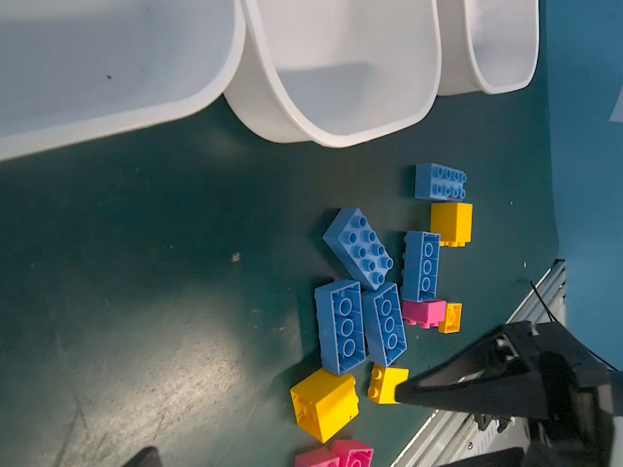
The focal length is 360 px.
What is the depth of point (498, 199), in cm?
49.3
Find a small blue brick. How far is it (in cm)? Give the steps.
Position in the image: (381, 304)
Opposite edges: (377, 290), (389, 365)
Apparent size = √((389 - 377)² + (365 - 290)²) = 76 px
Physical size ≈ 6.6 cm
Distance = focal length · physical size / apparent size = 360 · 6.6 / 76 = 31.3 cm
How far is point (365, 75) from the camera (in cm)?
28.9
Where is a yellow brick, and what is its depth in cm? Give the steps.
Position in the image: (324, 399)
Opposite edges: (298, 424), (353, 376)
Apparent size = √((353 - 298)² + (424 - 376)²) = 73 px
Physical size ≈ 5.4 cm
Distance = focal length · physical size / apparent size = 360 · 5.4 / 73 = 26.6 cm
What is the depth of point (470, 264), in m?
0.455
